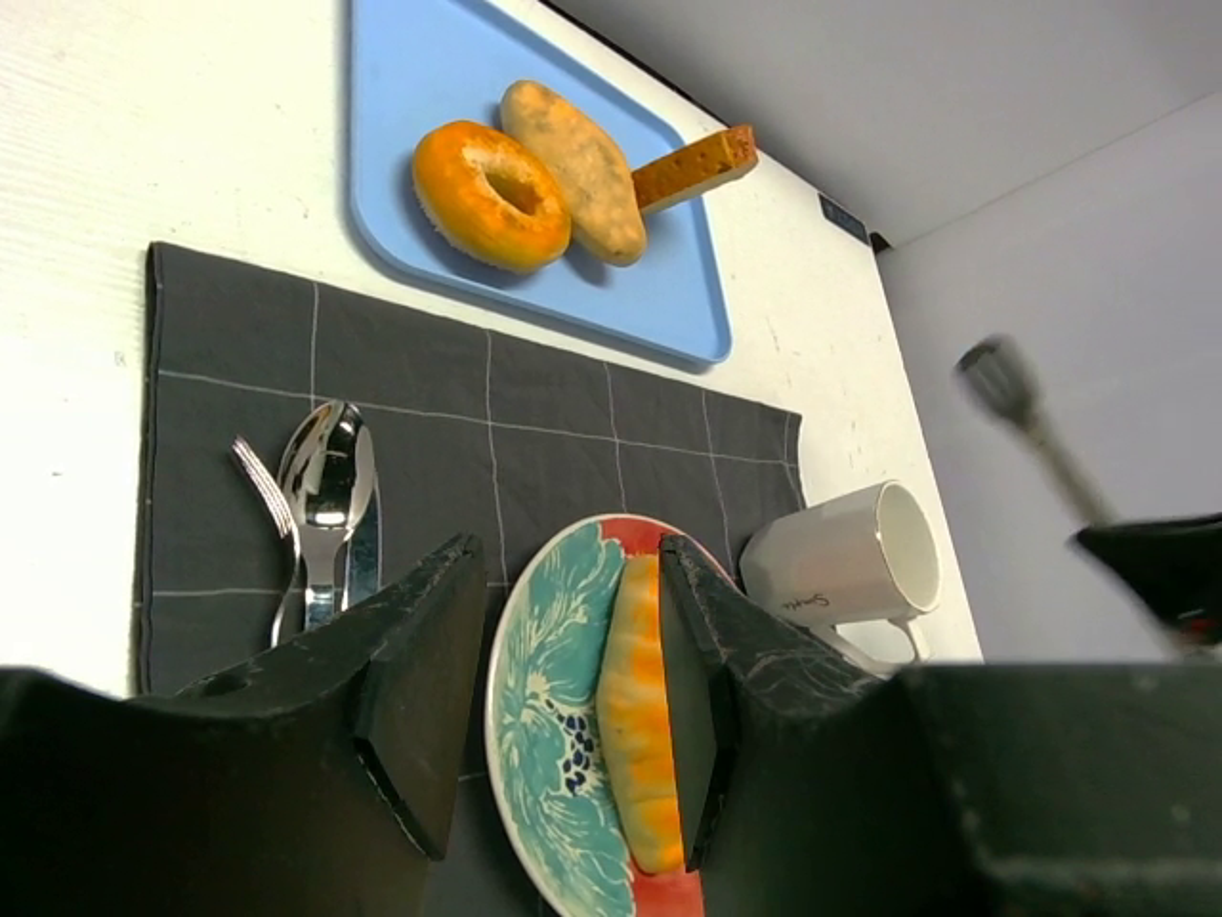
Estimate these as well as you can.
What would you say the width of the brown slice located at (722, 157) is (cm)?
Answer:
I'd say 3.0 cm.
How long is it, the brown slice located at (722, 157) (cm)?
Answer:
8.0 cm.
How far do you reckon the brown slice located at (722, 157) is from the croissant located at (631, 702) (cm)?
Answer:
Best guess: 32.8 cm.
